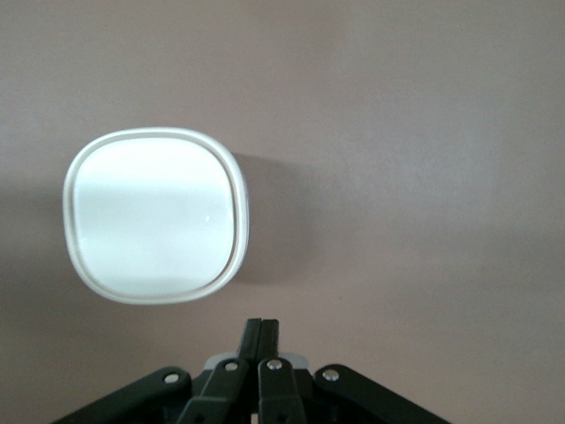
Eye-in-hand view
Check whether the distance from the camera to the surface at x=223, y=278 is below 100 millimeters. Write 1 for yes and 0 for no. 0
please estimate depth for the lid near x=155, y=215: Roughly 241 millimeters from the viewpoint.
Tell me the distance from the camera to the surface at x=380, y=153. I'd estimate 375 millimeters.
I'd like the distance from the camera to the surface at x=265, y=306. 388 millimeters or so.
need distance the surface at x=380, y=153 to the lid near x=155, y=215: It comes to 247 millimeters.
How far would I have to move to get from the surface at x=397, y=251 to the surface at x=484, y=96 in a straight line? approx 197 millimeters
